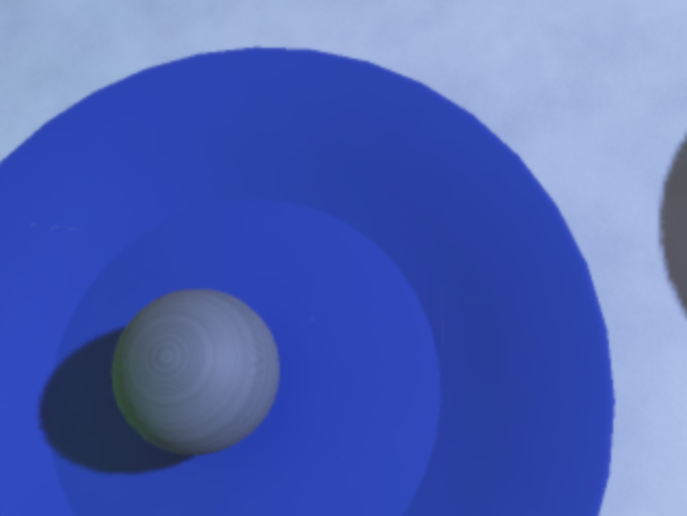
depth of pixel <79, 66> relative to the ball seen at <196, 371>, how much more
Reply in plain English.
By about 11.4 cm.

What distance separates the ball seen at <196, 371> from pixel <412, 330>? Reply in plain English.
I'd say 8.6 cm.

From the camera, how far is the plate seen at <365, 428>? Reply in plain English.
I'd say 27.5 cm.

